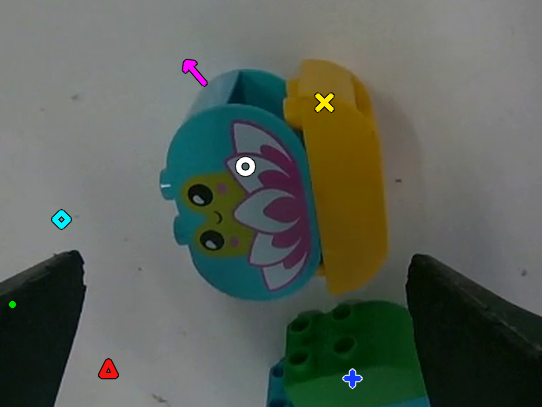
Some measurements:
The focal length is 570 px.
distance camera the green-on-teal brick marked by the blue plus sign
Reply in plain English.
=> As far as I can tell, the green-on-teal brick marked by the blue plus sign is 18.6 cm from the camera.
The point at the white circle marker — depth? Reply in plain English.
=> Looking through the camera, the point at the white circle marker is about 15.0 cm away.
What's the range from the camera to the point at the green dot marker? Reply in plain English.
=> From the viewpoint of this photo, the point at the green dot marker is 10.9 cm away.
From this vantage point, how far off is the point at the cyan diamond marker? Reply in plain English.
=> As far as I can tell, the point at the cyan diamond marker is 20.2 cm from the camera.
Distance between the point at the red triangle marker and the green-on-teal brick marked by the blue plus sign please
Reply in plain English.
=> Going straight from the point at the red triangle marker to the green-on-teal brick marked by the blue plus sign covers 11.0 cm.
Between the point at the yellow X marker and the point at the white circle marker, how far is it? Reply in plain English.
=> The distance from the point at the white circle marker to the point at the yellow X marker is 2.7 cm.
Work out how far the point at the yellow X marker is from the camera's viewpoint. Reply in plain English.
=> The camera is separated from the point at the yellow X marker by 14.1 cm.
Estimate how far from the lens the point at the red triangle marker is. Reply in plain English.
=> The distance from the camera to the point at the red triangle marker is 23.8 cm.
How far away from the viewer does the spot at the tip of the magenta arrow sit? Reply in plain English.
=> The depth of the spot at the tip of the magenta arrow is 16.9 cm.
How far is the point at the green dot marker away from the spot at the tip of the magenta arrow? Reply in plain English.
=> Going straight from the point at the green dot marker to the spot at the tip of the magenta arrow covers 9.0 cm.
